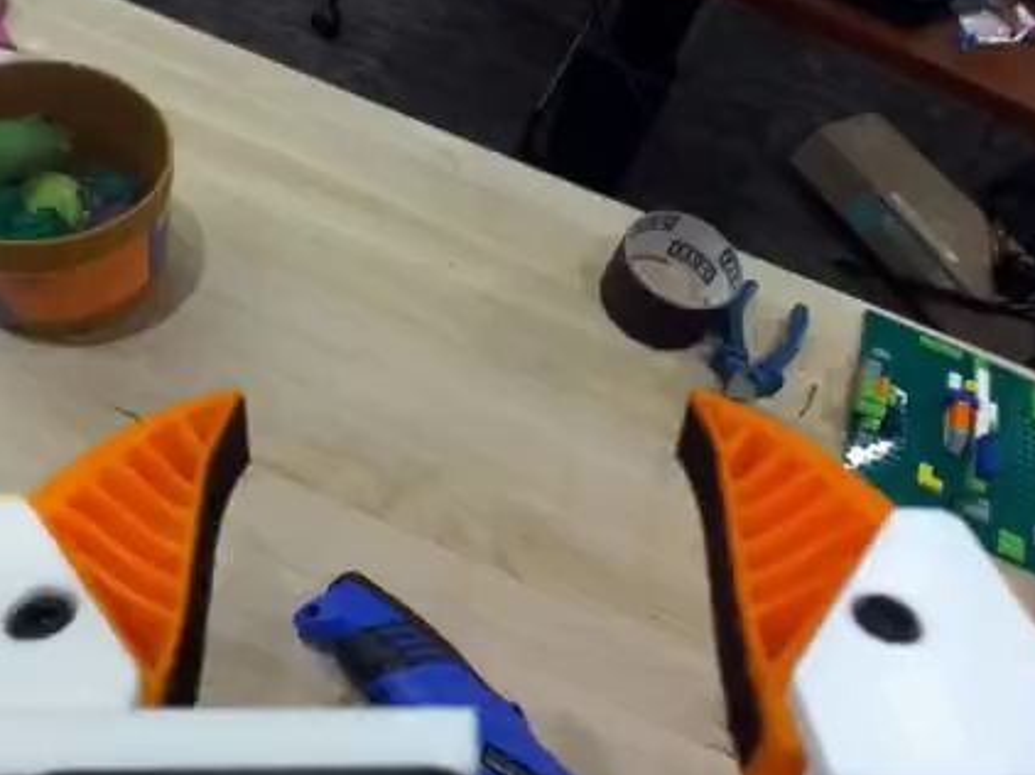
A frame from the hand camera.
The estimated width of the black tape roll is 7.7 cm.
